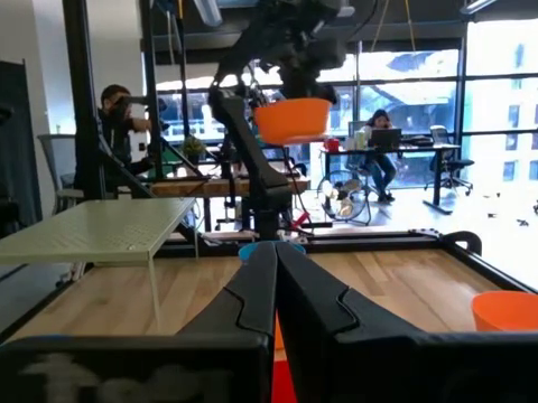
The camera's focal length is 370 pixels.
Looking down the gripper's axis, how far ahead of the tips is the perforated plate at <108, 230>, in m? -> About 0.360 meters along the axis.
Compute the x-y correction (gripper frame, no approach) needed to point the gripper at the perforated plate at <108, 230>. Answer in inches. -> Move 8.0 inches to the left and 6.3 inches down.
